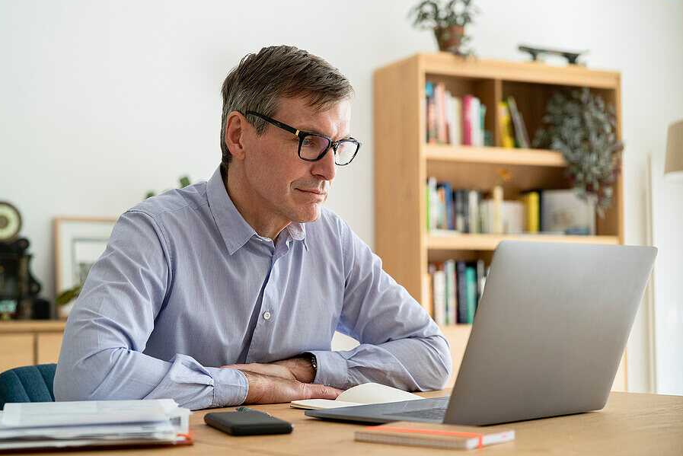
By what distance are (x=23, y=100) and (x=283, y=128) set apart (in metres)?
2.09

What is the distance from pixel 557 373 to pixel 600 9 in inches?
164

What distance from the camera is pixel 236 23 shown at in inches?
148

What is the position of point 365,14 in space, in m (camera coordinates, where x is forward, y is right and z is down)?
(4.02, 0.13, -1.10)

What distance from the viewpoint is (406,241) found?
3.77m

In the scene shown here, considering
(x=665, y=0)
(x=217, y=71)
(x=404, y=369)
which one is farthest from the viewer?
(x=665, y=0)

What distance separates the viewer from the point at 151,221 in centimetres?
157

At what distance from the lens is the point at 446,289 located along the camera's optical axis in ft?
12.6

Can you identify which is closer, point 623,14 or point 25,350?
point 25,350

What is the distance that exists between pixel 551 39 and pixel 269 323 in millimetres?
3408

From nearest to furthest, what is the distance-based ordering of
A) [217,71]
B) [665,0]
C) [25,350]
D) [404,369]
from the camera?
[404,369] → [25,350] → [217,71] → [665,0]

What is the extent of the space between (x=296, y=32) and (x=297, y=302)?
7.99 feet

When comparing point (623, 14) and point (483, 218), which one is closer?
point (483, 218)

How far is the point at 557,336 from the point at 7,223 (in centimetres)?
279

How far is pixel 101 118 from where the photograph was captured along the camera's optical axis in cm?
346

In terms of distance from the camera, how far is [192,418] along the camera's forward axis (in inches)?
43.3

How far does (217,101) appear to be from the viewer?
370cm

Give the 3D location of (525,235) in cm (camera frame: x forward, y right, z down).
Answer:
(396, 94, 4)

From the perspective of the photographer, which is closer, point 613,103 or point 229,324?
point 229,324

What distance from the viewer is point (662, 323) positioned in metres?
4.44

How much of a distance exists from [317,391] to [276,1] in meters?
2.80

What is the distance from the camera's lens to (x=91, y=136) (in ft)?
11.3

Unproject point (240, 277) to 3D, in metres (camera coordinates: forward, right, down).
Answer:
(1.64, -0.21, 0.10)
